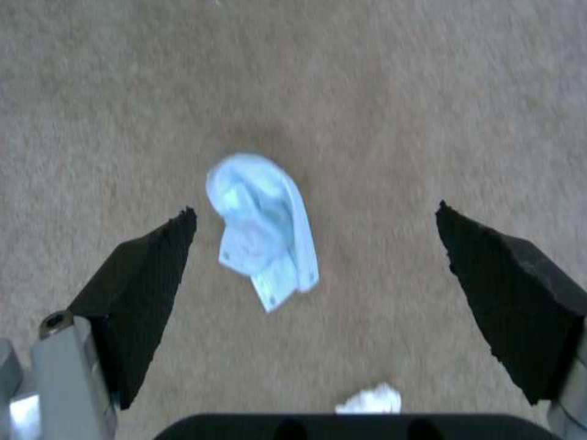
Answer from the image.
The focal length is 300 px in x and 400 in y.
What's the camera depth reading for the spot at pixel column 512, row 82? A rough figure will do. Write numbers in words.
Thirty-six centimetres.
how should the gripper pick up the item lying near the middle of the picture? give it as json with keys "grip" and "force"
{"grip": "pinch a raised fold from both sides", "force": "gentle"}
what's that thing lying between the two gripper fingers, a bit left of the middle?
a folded, light blue cloth-like item
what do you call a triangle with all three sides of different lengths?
it's called a scalene triangle.
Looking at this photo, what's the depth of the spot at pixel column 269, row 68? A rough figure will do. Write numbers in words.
Thirty-one centimetres.
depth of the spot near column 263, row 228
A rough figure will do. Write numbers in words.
Twenty-seven centimetres.
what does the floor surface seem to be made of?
it looks like short-pile beige carpet.
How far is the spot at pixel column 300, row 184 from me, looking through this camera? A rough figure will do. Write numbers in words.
Thirty-one centimetres.
